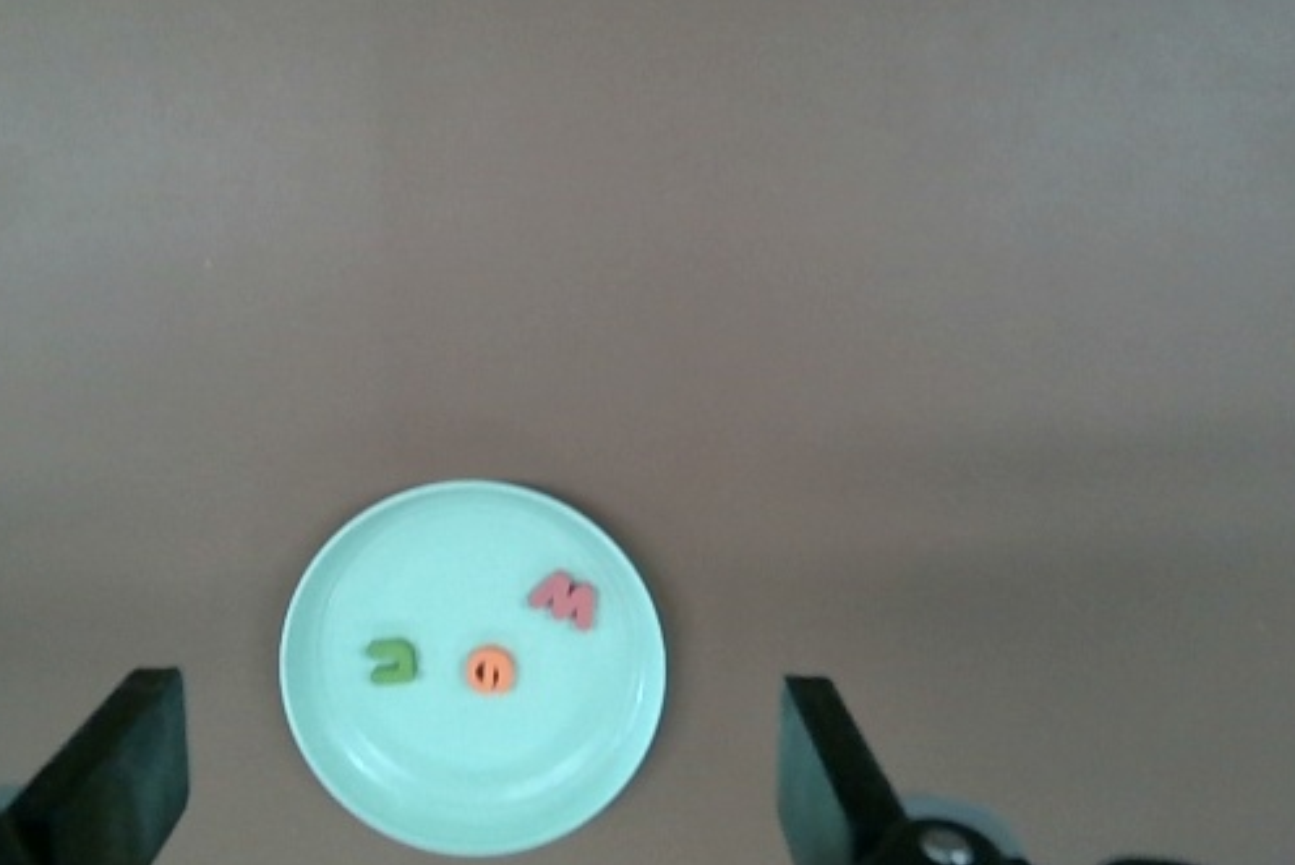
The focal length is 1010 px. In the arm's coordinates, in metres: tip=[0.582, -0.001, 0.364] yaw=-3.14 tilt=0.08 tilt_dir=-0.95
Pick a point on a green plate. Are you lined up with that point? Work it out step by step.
Green plate: at (473, 787)
Where the gripper would land: (562, 409)
Offset right in the picture ≈ -0.050 m
Offset up in the picture ≈ -0.203 m
Picture right, in the arm's axes = (cos(yaw), sin(yaw)) = (cos(-3.14), sin(-3.14)) = (-1.000, -0.002)
Picture up, in the arm's axes = (-sin(yaw), cos(yaw)) = (0.002, -1.000)
Move = offset right · picture right + offset up · picture up = -0.050 · (-1.000, -0.002) + (-0.203) · (0.002, -1.000) = (0.050, 0.203) m
Goal = tip + move = (0.582, -0.001) + (0.050, 0.203) = (0.632, 0.202) m
Length of the move = √(0.050² + 0.203²) = 0.209 m
Lined up (within 0.02 m)? 0.209 ≥ 0.02, so no
